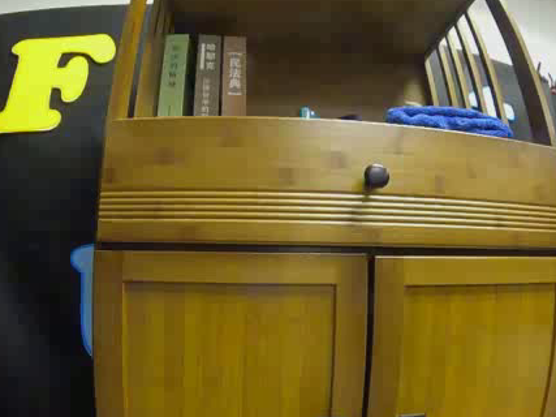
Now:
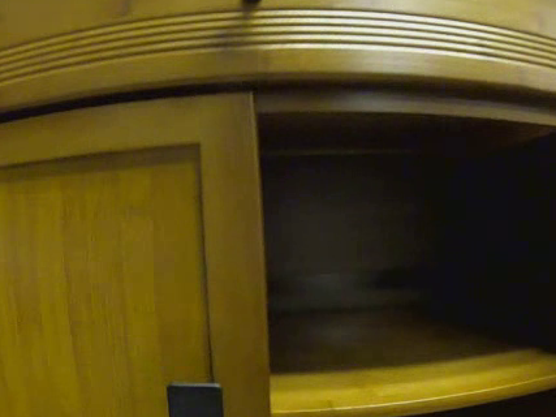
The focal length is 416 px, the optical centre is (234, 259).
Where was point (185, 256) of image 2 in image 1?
[322, 349]
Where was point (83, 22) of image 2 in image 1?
[259, 183]
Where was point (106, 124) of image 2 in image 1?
[279, 265]
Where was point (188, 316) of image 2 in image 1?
[319, 384]
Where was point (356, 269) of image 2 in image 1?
hidden
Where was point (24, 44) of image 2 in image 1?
[211, 191]
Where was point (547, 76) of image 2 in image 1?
[535, 235]
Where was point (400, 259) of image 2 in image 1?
hidden
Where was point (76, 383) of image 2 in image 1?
out of view
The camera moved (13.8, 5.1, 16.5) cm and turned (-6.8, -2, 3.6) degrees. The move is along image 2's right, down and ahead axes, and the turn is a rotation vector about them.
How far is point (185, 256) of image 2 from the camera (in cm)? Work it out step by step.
Same point in image 1: (322, 349)
Lens distortion: too large to triangulate
Depth by eye ≈ 24.9 cm
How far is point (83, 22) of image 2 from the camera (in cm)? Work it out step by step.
Same point in image 1: (259, 183)
Lens distortion: too large to triangulate
Depth by eye ≈ 23.5 cm
